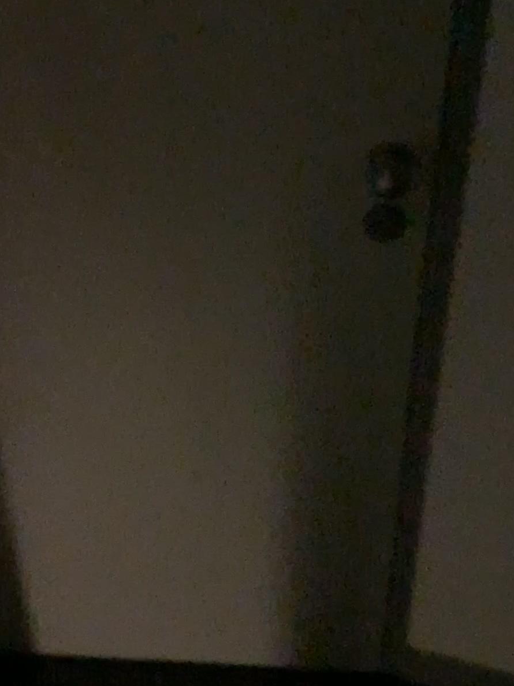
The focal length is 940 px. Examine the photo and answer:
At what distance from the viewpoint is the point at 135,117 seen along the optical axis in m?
1.15

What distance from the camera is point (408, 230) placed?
1220 millimetres

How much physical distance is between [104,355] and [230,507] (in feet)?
1.14

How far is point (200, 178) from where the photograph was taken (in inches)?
46.9

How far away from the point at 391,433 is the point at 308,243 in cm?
35

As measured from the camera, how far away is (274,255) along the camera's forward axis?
125 cm

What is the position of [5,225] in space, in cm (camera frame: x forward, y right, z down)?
(124, -34, -16)

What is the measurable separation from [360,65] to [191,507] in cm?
77

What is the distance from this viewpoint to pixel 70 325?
4.38ft

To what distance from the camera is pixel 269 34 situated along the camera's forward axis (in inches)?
42.4

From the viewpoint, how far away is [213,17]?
42.0 inches

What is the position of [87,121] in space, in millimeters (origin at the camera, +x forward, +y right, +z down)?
(1153, -211, -275)

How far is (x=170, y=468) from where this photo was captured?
1.49 m

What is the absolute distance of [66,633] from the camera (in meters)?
1.74

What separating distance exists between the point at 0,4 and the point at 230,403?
25.3 inches

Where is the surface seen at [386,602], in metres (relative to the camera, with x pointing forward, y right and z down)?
(1.65, 0.22, 0.45)
